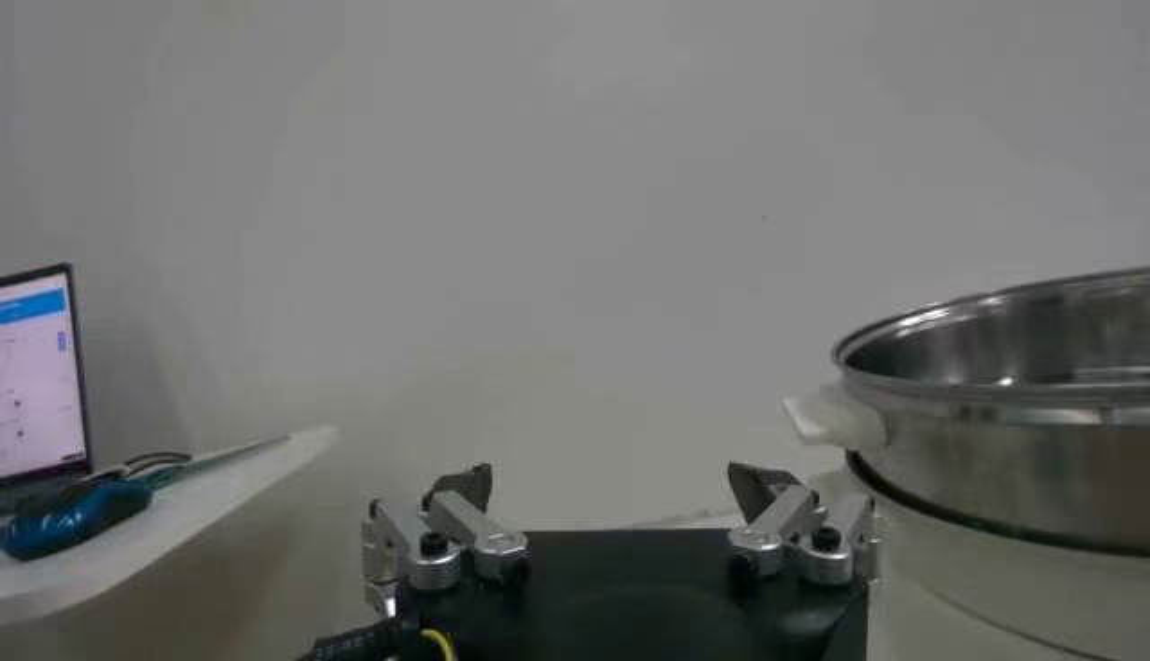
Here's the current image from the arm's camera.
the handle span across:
0.054 m
